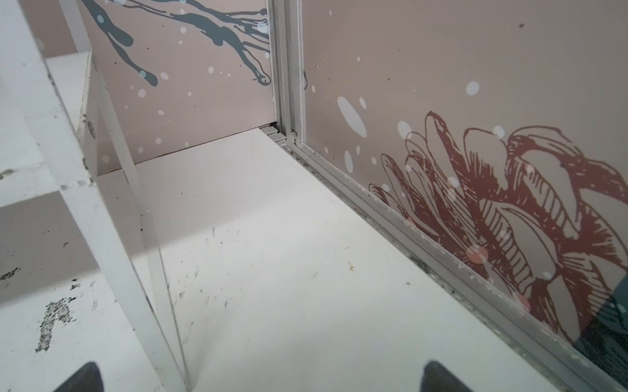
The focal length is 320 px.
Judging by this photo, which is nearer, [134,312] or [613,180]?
[134,312]

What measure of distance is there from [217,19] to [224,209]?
0.866ft

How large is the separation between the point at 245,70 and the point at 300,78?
86mm

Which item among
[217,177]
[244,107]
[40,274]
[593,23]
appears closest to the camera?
[593,23]

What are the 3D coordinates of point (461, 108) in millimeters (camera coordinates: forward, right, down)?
(290, 120, -68)

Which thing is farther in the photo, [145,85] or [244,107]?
[244,107]

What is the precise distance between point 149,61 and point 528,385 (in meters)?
0.487

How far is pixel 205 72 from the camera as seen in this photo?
0.449 metres

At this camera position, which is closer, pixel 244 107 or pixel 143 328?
pixel 143 328

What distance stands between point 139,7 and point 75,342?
1.205 ft

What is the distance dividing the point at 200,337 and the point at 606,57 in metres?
0.297

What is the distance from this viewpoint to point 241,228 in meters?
0.313

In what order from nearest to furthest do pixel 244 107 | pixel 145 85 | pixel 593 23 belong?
pixel 593 23
pixel 145 85
pixel 244 107

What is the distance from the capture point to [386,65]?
0.342 metres

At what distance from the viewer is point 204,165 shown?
40.6cm

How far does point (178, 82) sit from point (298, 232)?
0.290 m

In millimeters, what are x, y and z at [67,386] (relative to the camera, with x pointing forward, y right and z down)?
(71, -62, 45)

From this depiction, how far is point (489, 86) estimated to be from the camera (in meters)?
0.265

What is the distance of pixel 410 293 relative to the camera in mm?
259

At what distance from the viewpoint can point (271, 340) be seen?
0.223 metres

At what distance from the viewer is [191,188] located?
36.8cm

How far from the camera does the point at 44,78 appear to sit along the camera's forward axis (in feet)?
0.269

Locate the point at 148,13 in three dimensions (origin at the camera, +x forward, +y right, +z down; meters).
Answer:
(0.380, -0.215, -0.221)
